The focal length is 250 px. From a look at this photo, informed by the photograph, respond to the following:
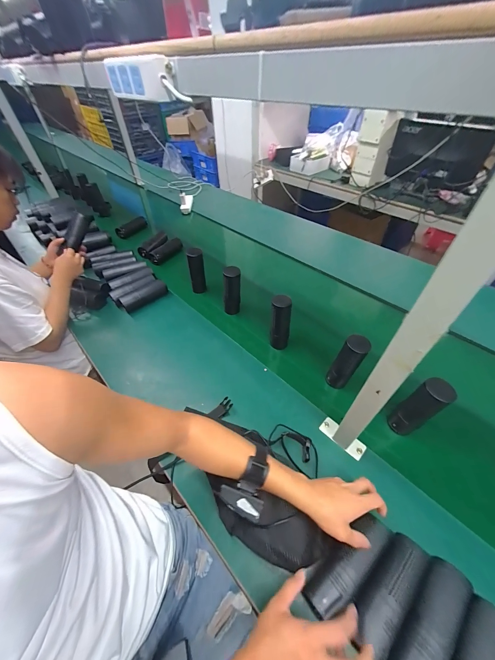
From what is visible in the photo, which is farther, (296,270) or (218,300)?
(296,270)

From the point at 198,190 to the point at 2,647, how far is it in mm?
1959

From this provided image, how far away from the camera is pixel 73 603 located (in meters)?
0.26

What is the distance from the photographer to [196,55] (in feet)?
1.10

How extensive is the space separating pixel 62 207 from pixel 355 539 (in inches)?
59.88

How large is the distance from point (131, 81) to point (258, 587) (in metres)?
0.87

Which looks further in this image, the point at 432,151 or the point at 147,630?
the point at 432,151

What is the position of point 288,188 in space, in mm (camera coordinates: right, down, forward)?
(324, -1118, 1933)

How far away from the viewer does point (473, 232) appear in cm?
19.7

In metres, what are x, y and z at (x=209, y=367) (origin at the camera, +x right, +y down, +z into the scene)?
(-0.114, 0.115, 0.746)

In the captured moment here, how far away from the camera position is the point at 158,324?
0.83 meters

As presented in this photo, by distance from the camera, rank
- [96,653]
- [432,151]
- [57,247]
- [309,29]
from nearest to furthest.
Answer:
1. [309,29]
2. [96,653]
3. [57,247]
4. [432,151]

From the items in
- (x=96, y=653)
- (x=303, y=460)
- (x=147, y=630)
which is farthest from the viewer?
(x=303, y=460)

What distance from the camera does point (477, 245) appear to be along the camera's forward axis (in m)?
0.20

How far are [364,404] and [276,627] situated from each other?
31.4 centimetres

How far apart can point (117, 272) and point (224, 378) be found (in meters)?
0.62

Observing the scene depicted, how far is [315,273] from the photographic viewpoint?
1055mm

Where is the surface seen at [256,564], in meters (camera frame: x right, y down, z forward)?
(0.016, 0.418, 0.437)

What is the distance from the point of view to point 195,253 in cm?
83.3

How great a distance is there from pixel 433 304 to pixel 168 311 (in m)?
0.75

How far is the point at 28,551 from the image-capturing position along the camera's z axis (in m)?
0.19

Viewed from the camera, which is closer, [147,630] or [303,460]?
[147,630]

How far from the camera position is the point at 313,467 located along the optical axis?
525 mm
